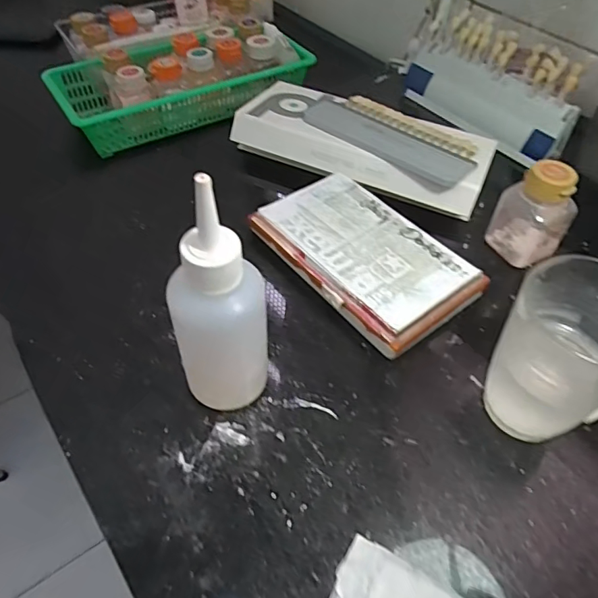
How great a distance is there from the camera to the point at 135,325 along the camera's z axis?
1.077 ft

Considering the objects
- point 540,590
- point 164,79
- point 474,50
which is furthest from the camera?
point 164,79

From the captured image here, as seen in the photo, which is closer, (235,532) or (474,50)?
(235,532)

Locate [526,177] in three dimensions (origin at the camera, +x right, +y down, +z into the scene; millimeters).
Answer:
(157, -84, 343)

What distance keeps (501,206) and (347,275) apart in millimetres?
130

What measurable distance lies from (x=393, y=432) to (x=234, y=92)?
468mm

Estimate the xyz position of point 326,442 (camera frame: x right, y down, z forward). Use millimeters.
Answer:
(15, 81, 280)

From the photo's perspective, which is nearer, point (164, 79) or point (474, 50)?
point (474, 50)

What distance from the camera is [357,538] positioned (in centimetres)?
24.7

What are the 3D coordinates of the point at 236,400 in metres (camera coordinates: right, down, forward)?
(-0.035, 0.057, 0.279)

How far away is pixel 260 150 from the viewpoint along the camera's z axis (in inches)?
17.13

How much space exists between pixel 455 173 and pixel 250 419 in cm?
24.8

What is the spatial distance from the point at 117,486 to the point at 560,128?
1.449 ft

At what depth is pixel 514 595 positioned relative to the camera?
9.22 inches

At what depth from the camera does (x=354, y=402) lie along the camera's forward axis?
0.296 meters

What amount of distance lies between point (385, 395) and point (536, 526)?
0.333ft

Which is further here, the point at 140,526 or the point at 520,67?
the point at 520,67

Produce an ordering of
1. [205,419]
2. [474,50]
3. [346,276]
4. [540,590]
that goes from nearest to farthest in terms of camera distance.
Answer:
[540,590] → [205,419] → [346,276] → [474,50]

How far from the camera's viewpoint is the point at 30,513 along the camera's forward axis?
3.474 feet

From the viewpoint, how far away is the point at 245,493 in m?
0.261

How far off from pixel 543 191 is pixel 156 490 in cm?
30.6

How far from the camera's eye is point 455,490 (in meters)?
0.266

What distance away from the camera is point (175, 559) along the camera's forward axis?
9.38 inches
